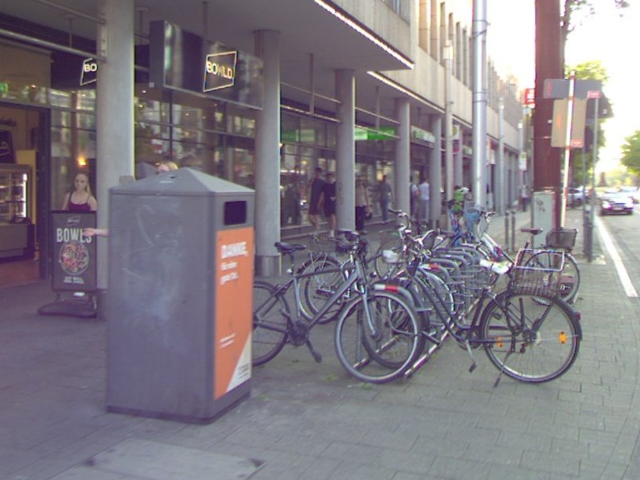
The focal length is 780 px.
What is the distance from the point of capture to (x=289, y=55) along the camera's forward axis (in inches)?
584

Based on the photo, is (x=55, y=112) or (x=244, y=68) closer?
(x=244, y=68)

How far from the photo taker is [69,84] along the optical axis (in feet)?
35.4

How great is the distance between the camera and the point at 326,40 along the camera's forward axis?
1337 centimetres

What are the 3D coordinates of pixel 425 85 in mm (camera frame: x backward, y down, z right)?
(-22372, -4284, 3021)

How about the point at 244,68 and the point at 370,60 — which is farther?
the point at 370,60

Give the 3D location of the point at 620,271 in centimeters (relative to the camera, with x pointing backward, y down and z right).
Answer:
(-1453, 52, 540)

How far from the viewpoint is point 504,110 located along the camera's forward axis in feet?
133

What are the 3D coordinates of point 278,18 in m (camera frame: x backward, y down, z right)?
(-11.53, -3.23, -0.64)

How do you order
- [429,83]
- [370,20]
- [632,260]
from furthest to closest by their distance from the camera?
[429,83]
[632,260]
[370,20]

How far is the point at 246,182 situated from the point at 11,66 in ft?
40.2

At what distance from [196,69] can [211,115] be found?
1417 cm

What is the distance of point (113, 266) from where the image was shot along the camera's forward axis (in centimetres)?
495

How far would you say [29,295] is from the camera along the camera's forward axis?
9.84 m

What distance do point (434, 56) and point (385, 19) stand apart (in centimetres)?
1045

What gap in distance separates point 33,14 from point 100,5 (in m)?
3.58

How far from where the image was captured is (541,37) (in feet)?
48.7

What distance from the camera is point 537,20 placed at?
14965 mm

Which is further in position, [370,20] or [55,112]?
[55,112]

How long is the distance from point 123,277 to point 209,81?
5.32 metres

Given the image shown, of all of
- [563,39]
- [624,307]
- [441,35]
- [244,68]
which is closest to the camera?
[624,307]

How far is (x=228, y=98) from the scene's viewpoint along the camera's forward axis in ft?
34.1

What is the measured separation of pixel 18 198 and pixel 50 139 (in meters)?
2.00
